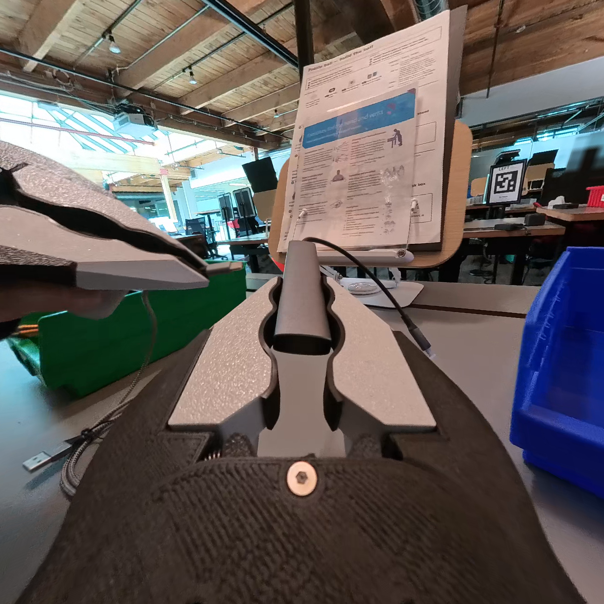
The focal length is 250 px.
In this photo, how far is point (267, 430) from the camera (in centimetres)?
21.9

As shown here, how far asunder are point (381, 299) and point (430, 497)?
0.461m

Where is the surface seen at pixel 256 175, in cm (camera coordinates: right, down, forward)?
(-35.7, -100.1, 200.4)

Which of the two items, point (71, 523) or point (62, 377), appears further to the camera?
point (62, 377)

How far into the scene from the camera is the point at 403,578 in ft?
0.126

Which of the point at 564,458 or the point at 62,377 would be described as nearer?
the point at 564,458

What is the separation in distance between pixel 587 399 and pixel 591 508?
0.367 feet

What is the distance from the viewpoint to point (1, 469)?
0.679 ft

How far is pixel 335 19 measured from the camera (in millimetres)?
3520

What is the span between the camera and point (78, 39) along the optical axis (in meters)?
3.478

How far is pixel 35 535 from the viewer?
0.158 meters

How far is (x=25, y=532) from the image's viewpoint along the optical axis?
0.527 ft

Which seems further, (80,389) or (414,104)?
(414,104)

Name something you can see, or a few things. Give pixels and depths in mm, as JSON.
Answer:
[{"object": "blue bin", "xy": [562, 359], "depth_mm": 268}, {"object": "grey hub", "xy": [302, 294], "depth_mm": 117}]

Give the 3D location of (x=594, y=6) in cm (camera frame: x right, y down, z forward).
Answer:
(426.9, -431.0, 370.0)

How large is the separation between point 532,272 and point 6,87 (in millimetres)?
7291

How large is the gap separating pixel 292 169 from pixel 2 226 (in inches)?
19.31

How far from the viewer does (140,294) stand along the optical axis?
0.311m
